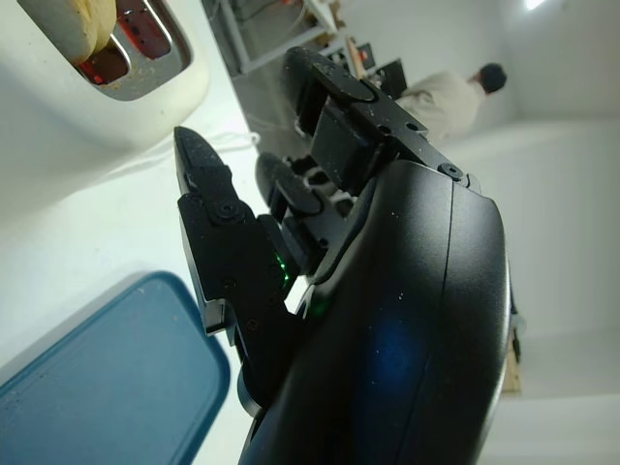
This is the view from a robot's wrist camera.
Which of these is closer to the viewer: point (109, 201) or point (555, 133)?
Point (109, 201).
Which of these is closer to the viewer: point (199, 345) or point (132, 54)?
Point (132, 54).
Which of these is closer to the viewer: point (69, 46) or point (157, 335)?
Point (69, 46).
Compute the depth of point (52, 89) in camera coordinates. Roughly is fine.
Approx. 90 millimeters.
How far apart are point (69, 46) and point (132, 54) in real space, point to point? Roughly is fine.
Approx. 32 millimeters.
